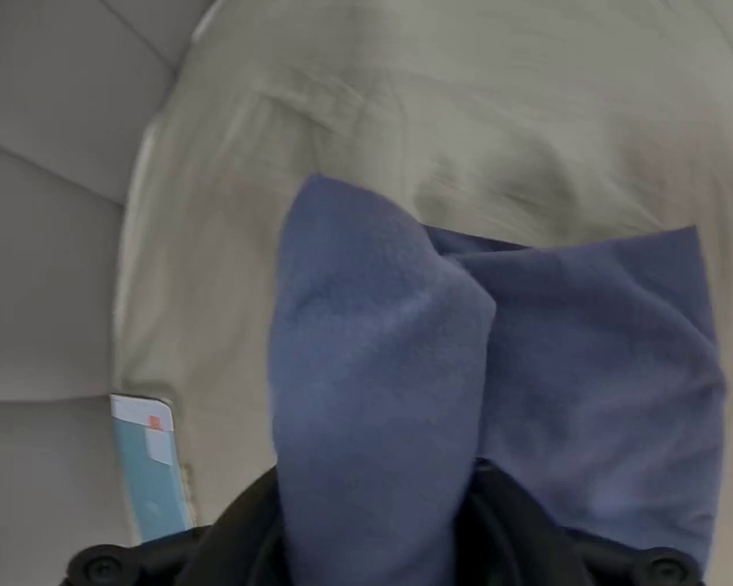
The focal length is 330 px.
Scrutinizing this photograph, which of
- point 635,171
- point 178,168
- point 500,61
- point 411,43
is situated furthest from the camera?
point 178,168

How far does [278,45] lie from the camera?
0.22 m

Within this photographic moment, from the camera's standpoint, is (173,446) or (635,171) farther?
(173,446)

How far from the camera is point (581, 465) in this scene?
118 millimetres

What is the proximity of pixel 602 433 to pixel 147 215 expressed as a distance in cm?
34.5

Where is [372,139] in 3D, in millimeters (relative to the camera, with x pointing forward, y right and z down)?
(177, 3, -89)

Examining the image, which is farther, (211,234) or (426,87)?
(211,234)

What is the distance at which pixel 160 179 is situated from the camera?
0.770 feet

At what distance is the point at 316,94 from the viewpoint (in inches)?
7.73

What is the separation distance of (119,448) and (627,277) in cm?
35.6

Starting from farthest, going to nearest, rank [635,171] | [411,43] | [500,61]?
[411,43] > [500,61] > [635,171]

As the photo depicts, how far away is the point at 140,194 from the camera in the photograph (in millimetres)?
242

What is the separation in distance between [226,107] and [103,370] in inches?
9.15

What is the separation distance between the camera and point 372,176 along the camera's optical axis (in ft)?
0.57

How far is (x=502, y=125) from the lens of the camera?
15.6cm

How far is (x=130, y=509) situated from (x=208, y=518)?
9.7 centimetres

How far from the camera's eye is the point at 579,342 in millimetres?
133

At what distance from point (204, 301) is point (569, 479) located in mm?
229

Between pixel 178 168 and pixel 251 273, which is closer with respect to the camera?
pixel 251 273

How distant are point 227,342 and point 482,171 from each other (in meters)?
0.17

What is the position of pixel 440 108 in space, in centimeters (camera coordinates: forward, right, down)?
(16.8, 4.2, -10.8)

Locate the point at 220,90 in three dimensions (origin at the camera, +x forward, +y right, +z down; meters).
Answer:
(0.232, -0.128, -0.176)

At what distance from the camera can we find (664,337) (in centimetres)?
11.4
